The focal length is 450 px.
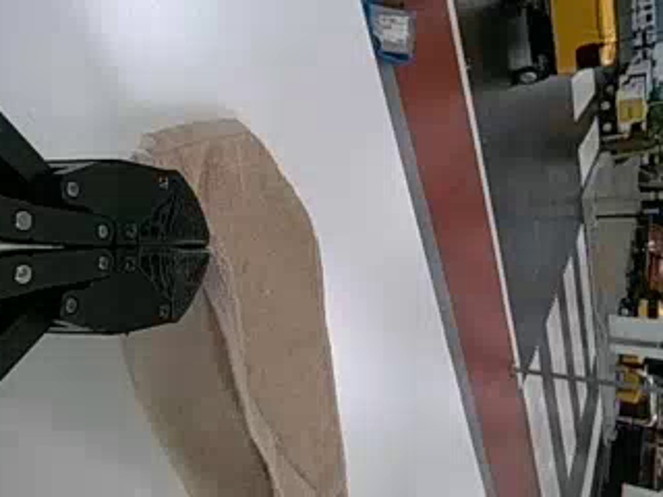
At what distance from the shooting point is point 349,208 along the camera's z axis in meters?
0.532

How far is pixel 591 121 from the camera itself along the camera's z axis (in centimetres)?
692.5

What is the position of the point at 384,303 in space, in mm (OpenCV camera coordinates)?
(71, 72, 590)

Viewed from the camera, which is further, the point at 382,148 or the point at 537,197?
the point at 537,197

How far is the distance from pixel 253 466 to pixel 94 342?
0.155 m

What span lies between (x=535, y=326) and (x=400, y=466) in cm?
402.3

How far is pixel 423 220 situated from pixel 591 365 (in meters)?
5.604

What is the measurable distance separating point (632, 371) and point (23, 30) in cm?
923.4

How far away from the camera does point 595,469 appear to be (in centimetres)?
656.4

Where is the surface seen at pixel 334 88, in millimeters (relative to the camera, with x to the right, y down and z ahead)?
(4, -184, 514)

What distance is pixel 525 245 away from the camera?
154.57 inches

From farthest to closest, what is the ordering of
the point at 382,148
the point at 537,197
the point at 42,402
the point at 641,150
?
the point at 641,150 → the point at 537,197 → the point at 382,148 → the point at 42,402

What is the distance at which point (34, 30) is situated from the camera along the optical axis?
287 mm

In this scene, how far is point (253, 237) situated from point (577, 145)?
260.10 inches

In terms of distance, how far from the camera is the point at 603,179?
7.283m

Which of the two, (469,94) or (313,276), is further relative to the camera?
(469,94)

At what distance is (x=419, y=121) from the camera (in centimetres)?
237.8

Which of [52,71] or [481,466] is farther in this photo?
[481,466]

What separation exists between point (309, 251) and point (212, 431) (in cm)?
18.5

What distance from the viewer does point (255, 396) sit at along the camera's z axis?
0.395 metres

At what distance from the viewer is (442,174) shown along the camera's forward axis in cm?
258.6

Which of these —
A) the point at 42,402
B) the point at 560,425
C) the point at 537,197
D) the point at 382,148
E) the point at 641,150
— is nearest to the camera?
the point at 42,402

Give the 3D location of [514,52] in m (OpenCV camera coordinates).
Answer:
(1.605, -1.714, 3.803)
